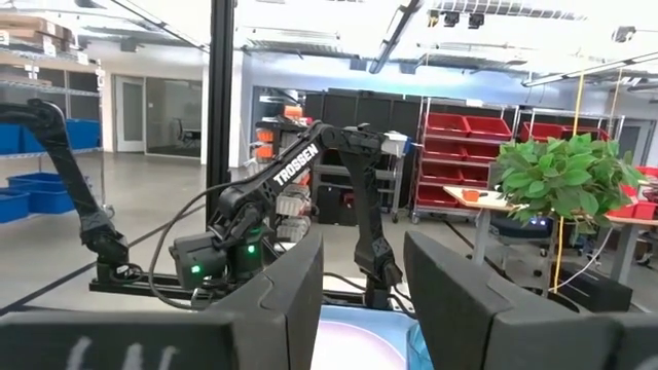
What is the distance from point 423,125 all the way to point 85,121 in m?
3.689

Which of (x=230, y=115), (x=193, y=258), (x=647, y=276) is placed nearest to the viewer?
(x=193, y=258)

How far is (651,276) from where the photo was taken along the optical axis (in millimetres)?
2932

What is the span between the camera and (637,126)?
4.670 metres

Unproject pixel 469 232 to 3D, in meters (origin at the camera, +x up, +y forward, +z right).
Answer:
(-0.573, 4.070, 1.715)

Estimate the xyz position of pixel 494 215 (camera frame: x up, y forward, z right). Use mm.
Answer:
(-264, 2999, 1490)

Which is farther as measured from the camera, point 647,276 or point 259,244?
point 647,276

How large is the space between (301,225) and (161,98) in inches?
130.81

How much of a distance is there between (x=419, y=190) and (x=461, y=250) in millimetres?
1046

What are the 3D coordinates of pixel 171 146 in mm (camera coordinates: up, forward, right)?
(612, 5062, -2441)

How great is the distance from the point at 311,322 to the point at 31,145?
3.382m

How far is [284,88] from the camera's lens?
489.1cm

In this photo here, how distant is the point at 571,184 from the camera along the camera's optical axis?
0.507m

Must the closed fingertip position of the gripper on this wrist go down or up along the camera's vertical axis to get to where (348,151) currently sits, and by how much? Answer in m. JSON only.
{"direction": "up", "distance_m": 0.081}

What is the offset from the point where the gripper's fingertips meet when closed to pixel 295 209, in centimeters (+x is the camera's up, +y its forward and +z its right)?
(-18.8, 289.7, -32.4)

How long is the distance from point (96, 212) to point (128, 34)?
16.644 feet

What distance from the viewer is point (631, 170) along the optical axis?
539mm

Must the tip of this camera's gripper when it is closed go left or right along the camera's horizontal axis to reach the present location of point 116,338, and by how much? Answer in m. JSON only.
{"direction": "left", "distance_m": 0.034}

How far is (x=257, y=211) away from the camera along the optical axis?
1.621ft

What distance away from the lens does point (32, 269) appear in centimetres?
233.9

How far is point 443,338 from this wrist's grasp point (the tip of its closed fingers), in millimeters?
40

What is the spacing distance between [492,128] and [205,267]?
4407mm

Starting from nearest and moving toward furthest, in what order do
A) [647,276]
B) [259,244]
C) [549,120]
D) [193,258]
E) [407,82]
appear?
[193,258]
[259,244]
[647,276]
[549,120]
[407,82]

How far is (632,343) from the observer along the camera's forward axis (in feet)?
0.113

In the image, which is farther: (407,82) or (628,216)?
(407,82)

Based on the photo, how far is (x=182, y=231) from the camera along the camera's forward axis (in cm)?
318.7

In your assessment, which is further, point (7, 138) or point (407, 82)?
point (407, 82)
